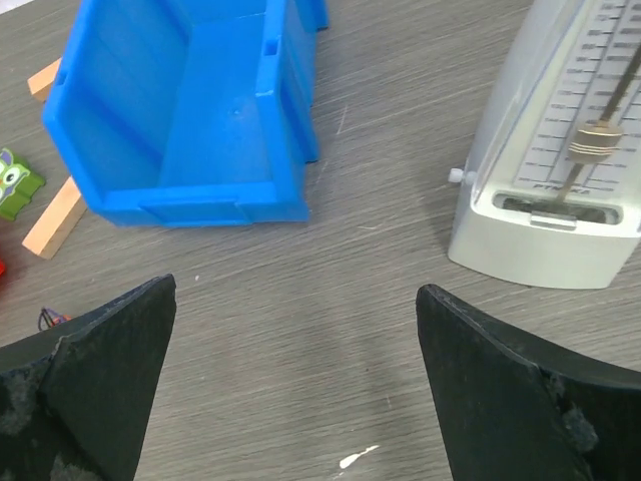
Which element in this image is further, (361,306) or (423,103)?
(423,103)

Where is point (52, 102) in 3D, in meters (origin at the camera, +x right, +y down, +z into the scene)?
(-0.167, -0.086, 0.260)

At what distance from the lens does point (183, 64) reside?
400mm

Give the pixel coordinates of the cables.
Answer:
[53,320]

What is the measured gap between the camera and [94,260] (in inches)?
13.72

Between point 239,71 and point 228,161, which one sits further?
point 239,71

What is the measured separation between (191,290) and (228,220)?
62 millimetres

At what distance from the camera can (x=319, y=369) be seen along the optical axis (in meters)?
0.280

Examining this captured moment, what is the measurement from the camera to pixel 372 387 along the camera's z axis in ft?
0.884

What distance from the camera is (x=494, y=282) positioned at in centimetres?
27.7

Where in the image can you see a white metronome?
[576, 151]

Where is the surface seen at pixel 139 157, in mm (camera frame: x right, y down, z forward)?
(-143, -65, 335)

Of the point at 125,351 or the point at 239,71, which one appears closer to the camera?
the point at 125,351

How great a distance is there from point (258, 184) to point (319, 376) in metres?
0.128

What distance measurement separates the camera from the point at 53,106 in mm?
258

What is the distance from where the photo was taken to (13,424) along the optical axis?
0.214ft

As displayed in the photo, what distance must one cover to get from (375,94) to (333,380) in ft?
0.722

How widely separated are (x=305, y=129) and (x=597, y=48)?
18.5 cm

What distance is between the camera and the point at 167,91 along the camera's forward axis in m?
0.375
